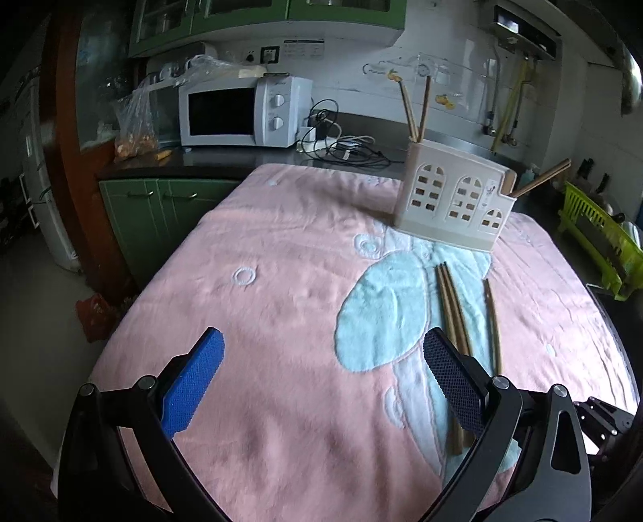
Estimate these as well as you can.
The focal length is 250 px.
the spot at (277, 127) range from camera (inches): 26.9
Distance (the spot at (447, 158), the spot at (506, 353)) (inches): 10.2
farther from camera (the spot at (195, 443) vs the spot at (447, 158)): spot at (447, 158)
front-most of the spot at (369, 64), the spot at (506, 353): spot at (506, 353)
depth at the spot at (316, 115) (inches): 30.9
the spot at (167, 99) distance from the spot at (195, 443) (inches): 44.7
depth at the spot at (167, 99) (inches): 28.0
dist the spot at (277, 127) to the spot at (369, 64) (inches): 21.2
